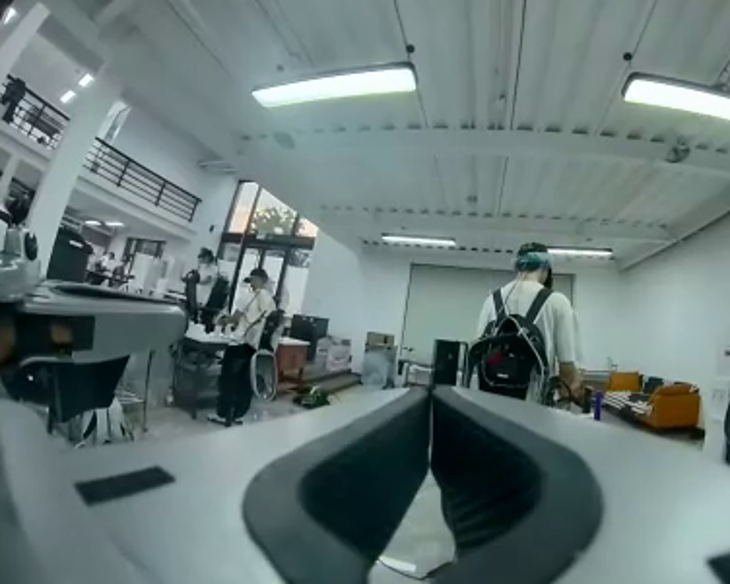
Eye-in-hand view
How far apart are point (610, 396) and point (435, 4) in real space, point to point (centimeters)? About 580.9 cm
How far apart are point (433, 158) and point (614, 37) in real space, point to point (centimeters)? About 202.9 cm
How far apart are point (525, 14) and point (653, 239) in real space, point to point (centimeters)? About 406.1 cm
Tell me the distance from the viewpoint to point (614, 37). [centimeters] About 92.2 cm
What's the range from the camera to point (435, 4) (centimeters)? About 116.5 cm
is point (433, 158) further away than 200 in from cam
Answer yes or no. No
